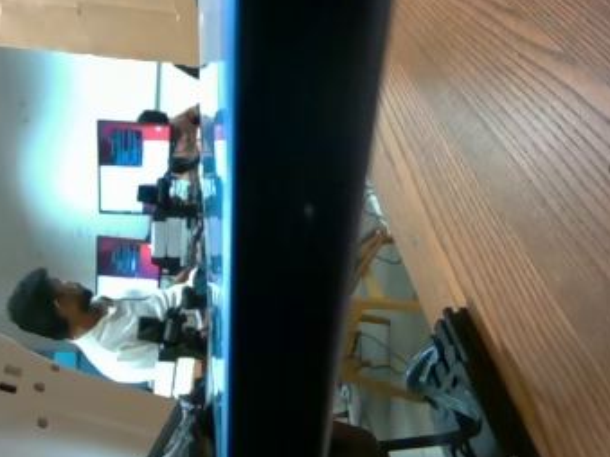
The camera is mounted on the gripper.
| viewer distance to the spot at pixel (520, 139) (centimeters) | 43.1 |
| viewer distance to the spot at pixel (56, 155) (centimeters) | 416.5 |
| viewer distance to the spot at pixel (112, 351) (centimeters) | 211.5 |
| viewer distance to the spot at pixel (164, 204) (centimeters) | 330.5 |
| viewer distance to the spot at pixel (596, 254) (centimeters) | 35.9 |
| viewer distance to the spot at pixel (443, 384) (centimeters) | 47.5 |
